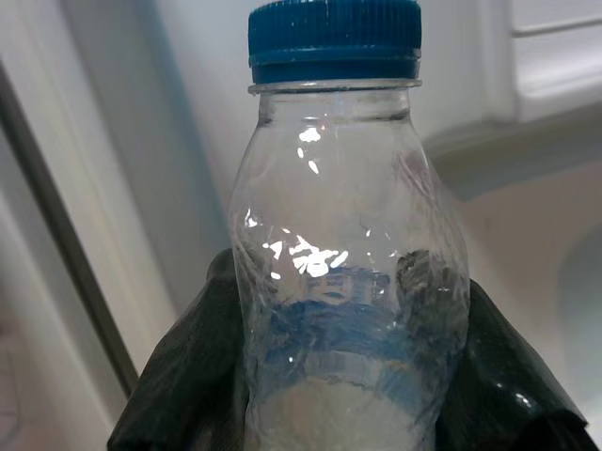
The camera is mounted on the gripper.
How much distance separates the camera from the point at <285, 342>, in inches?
2.6 inches
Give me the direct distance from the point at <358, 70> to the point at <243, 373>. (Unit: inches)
2.1 inches
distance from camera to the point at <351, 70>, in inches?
2.4 inches
